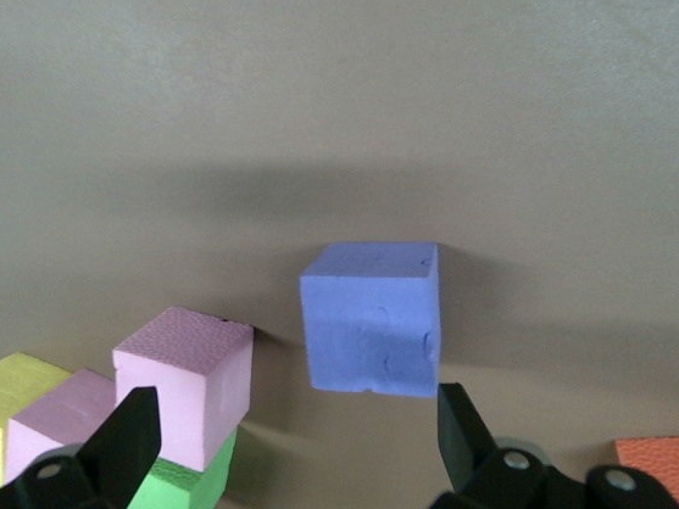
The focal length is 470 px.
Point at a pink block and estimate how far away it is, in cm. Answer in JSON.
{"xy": [188, 353], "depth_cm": 26.0}
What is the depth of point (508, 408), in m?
0.265
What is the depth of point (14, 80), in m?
0.308
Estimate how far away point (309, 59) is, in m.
0.253
